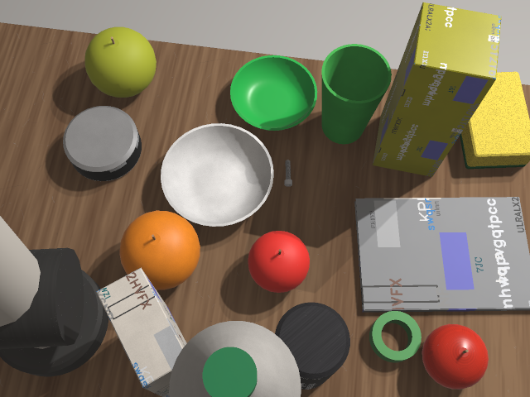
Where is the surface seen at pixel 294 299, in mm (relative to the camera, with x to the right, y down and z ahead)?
(32, 110, 664)

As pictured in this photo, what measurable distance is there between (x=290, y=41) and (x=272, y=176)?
1110 mm

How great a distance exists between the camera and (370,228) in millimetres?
685

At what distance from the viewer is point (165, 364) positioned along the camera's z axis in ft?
1.578

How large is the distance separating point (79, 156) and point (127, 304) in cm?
25.1

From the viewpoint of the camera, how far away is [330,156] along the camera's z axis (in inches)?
28.69

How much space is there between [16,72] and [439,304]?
0.580 m

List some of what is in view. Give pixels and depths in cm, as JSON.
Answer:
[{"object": "bowl", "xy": [217, 174], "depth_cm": 71.4}, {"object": "sponge", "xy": [498, 127], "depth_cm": 70.4}]

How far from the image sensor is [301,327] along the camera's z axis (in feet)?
1.746

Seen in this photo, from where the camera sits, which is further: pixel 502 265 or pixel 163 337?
pixel 502 265

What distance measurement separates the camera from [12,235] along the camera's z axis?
466 millimetres

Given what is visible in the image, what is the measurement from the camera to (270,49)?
1.702 meters

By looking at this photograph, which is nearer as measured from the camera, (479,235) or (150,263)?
(150,263)

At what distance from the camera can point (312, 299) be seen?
0.665 metres

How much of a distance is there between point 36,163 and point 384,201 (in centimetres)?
40.9

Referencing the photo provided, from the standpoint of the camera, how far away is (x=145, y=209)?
702 millimetres

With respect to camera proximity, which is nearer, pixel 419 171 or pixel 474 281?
pixel 474 281

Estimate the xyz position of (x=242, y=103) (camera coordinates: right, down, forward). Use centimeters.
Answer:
(-2.8, -11.5, 74.2)
